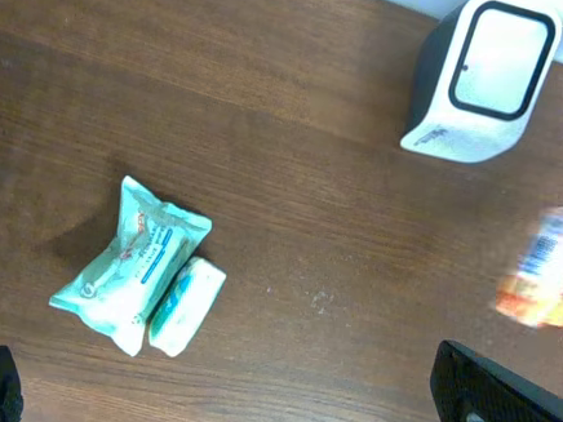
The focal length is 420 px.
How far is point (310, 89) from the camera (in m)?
0.400
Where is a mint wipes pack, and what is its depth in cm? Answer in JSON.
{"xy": [114, 294], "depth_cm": 32.0}
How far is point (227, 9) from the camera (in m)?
0.394
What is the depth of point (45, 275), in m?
0.356
